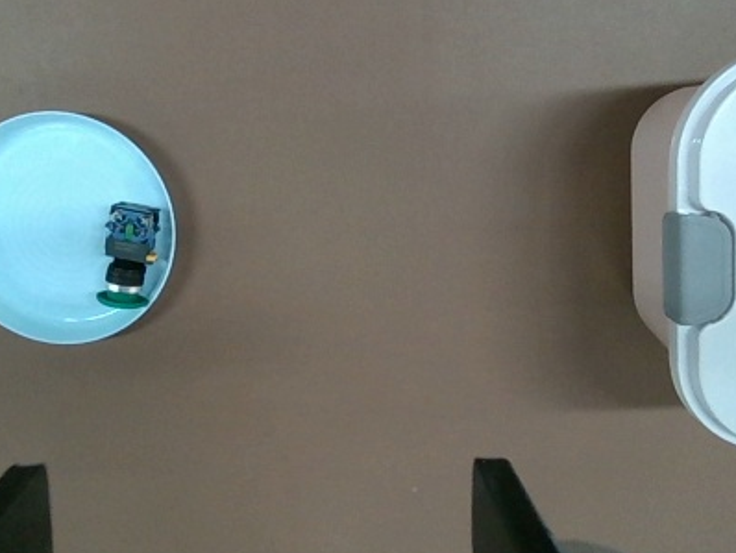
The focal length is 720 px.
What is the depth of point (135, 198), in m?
0.56
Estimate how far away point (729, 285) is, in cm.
40.2
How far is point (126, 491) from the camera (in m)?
0.61
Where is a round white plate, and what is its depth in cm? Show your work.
Pixel: (36, 185)
Edge pixels: (59, 111), (59, 343)
Size in the image = 343 − 111 = 232 px
Real size ≈ 18.4 cm
Distance = focal length × real size ÷ size in the image = 720 × 18.4 ÷ 232 = 57.1 cm
